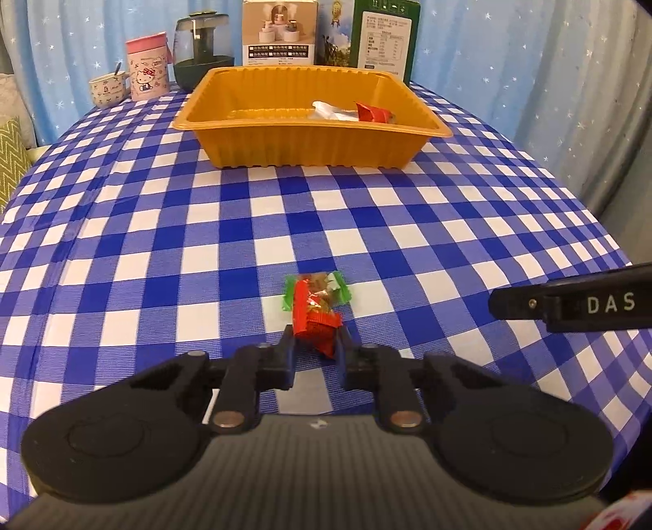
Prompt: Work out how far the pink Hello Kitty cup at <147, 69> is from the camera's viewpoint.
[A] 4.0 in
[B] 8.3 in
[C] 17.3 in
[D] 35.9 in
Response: [C]

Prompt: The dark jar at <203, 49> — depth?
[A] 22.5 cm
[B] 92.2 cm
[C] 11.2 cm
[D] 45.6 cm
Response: [D]

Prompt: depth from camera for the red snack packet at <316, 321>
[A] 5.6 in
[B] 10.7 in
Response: [A]

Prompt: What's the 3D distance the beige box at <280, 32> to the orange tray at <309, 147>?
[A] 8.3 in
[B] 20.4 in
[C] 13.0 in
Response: [C]

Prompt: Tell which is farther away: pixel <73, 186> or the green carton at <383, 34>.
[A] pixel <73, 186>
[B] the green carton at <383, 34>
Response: [B]

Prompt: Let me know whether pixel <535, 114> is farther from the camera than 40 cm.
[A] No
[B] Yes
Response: [B]

